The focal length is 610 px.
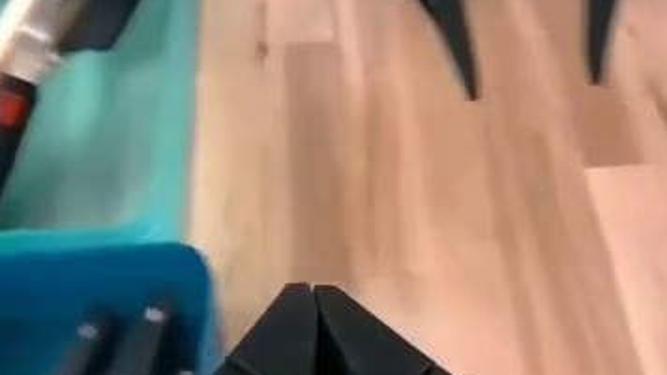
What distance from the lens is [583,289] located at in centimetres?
32.2

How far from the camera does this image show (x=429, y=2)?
0.233 m

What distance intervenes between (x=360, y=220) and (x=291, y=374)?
0.277 metres

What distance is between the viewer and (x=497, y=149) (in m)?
0.367

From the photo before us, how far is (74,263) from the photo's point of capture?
282 mm

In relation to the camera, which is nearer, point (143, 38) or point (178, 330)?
point (178, 330)

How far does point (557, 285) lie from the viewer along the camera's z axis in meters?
0.323

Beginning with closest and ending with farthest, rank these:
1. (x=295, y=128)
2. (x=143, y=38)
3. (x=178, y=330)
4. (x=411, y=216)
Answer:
1. (x=178, y=330)
2. (x=411, y=216)
3. (x=295, y=128)
4. (x=143, y=38)

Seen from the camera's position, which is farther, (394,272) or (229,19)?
(229,19)

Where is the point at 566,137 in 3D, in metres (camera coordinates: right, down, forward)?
(0.132, -0.028, 0.368)

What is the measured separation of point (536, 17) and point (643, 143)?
0.108 meters

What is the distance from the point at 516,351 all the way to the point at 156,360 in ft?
0.585

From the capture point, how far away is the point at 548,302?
319mm

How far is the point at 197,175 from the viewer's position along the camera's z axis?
0.368 metres

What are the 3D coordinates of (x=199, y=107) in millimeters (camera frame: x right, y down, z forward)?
(-89, -52, 394)

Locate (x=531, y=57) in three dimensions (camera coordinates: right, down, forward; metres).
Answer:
(0.121, -0.081, 0.400)

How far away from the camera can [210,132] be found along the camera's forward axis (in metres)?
0.384

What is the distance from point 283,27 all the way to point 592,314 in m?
0.263

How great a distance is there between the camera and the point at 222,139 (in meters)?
0.380

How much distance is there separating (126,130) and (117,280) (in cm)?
12.5

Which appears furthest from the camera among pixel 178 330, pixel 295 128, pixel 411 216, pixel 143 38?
pixel 143 38

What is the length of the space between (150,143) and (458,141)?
0.189m

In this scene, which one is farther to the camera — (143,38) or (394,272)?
(143,38)
